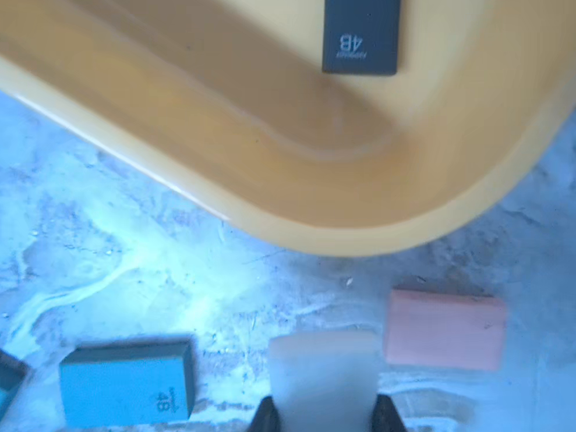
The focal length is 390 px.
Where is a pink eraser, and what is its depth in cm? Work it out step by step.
Location: (441, 330)
Endpoints: (386, 326), (503, 336)
Size in the image = sqrt((503 - 386)^2 + (336 - 326)^2) = 117 px
Actual size: about 4.5 cm
Distance = focal length * actual size / size in the image = 390 * 4.5 / 117 = 15.0 cm
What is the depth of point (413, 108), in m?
0.140
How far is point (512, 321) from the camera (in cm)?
15.9
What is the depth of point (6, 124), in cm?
13.8
